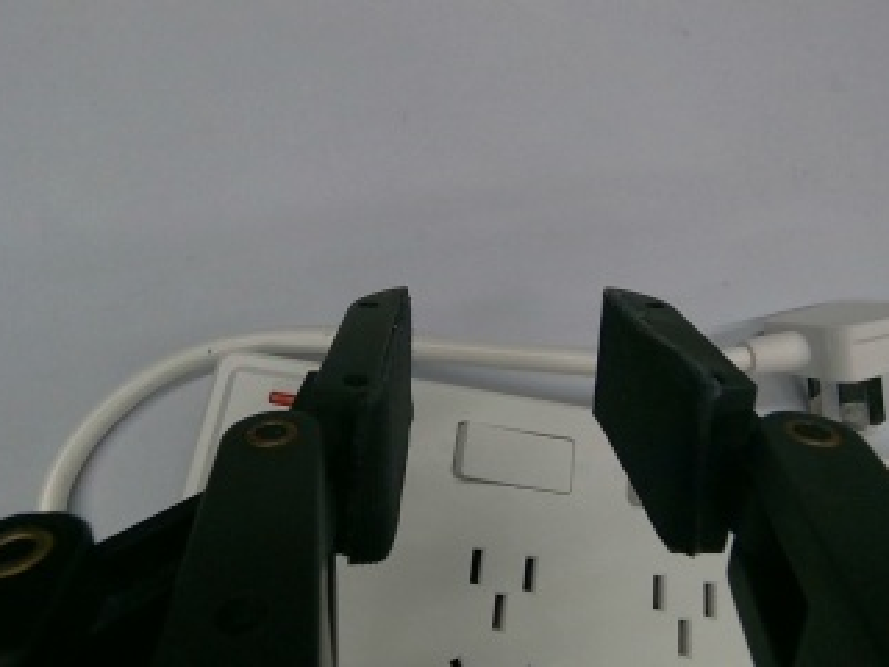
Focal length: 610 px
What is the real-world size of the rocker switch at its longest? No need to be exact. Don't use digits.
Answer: Three centimetres
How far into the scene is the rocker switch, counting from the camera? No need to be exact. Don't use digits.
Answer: Fifteen centimetres
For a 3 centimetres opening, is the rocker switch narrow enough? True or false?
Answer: True
